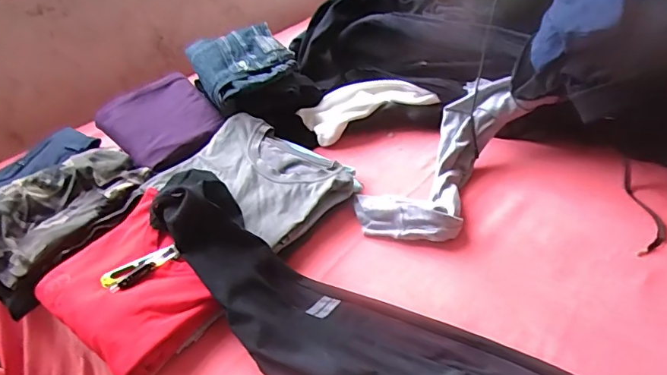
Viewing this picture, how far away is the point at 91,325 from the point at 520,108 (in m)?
0.73

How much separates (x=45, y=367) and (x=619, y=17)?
39.98 inches

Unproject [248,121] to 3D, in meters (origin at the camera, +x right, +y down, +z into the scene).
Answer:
(-0.158, -0.122, 0.879)

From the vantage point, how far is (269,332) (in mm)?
584

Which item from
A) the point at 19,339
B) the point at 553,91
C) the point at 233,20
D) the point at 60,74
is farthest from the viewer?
the point at 233,20

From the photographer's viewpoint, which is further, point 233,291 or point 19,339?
point 19,339

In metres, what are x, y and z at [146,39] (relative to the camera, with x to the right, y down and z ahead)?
(-0.494, -0.390, 1.243)

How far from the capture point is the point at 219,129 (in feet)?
2.85

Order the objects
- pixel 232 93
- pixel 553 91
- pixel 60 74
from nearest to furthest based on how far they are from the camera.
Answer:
pixel 553 91 → pixel 232 93 → pixel 60 74

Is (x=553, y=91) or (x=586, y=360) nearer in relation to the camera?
(x=586, y=360)

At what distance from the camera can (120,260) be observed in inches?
25.48

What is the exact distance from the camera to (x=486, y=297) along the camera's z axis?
2.147 feet

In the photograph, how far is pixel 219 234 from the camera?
638mm

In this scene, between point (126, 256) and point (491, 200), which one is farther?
point (491, 200)

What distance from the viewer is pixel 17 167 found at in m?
0.84

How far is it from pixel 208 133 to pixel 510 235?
544mm

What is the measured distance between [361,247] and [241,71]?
1.385 feet

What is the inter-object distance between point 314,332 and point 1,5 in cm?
90.3

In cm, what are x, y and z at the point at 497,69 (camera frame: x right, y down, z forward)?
(30.6, -22.1, 89.8)

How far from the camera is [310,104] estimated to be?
0.98m

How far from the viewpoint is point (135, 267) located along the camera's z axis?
63.5cm

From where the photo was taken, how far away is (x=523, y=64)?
820mm

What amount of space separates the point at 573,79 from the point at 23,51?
3.592ft
